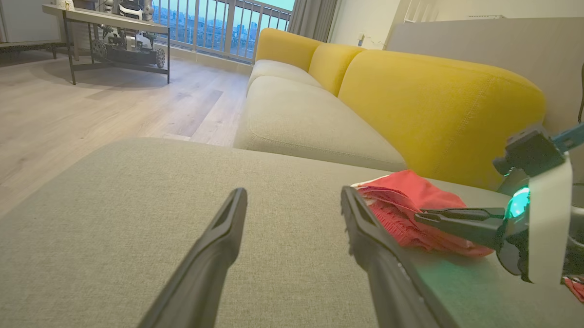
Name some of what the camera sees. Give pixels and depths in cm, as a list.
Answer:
- garment [408, 197]: 30.3 cm

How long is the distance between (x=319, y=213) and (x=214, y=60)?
3915mm

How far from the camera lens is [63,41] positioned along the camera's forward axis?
2.121m

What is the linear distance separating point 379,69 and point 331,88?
0.668m

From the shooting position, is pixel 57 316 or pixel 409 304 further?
pixel 57 316

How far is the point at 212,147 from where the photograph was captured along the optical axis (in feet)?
1.588

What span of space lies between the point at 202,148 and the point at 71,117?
1259 millimetres

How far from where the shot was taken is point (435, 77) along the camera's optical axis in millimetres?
826

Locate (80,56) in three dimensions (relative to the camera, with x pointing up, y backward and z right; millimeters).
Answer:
(1060, -2287, -2078)

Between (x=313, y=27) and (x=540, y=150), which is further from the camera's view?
(x=313, y=27)

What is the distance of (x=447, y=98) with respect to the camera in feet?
2.439

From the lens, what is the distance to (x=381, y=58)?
1257 millimetres

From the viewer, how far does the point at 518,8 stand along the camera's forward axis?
42.96 inches

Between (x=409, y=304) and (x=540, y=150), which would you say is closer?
(x=409, y=304)

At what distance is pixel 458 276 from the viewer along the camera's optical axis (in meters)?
0.287

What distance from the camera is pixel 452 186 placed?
579 mm

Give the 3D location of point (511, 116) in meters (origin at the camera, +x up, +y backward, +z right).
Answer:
(0.140, -0.670, 0.635)

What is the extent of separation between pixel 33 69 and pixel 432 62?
2.617m
